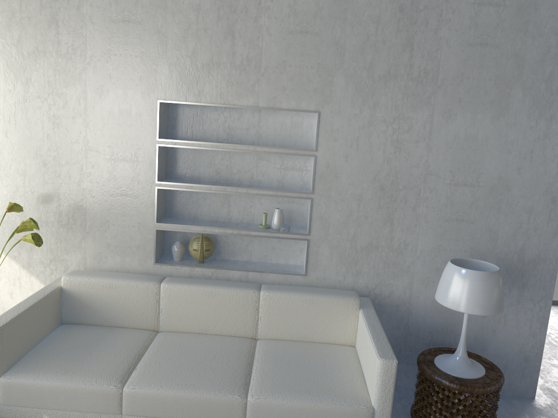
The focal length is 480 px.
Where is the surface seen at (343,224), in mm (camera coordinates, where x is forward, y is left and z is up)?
(2879, -382, -93)

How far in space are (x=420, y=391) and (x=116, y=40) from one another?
259 centimetres

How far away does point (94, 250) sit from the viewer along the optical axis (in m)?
2.95

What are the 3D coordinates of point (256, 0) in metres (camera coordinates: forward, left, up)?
(2.67, 0.13, 1.16)

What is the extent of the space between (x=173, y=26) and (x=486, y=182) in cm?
200

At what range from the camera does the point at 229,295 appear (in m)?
2.72

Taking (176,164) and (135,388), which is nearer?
(135,388)

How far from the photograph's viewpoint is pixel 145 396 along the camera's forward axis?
7.17 feet

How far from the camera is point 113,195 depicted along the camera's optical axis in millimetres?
2888

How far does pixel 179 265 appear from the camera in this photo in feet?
9.67

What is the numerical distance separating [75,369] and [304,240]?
54.9 inches

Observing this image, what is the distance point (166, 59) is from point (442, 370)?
2294mm

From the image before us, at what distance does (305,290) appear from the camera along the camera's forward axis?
2.77 metres

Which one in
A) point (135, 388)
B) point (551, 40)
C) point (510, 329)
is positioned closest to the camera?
point (135, 388)

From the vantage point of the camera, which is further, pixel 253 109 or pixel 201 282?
pixel 253 109

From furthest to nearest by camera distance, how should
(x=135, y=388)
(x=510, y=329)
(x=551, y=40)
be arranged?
(x=510, y=329)
(x=551, y=40)
(x=135, y=388)

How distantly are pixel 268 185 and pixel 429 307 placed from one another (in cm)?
124

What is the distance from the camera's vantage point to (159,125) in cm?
282

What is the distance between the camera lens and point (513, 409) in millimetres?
2895

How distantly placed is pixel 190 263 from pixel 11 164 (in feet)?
3.97

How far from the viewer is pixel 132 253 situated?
295 centimetres

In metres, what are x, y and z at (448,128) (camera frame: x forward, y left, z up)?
(2.76, -0.97, 0.46)
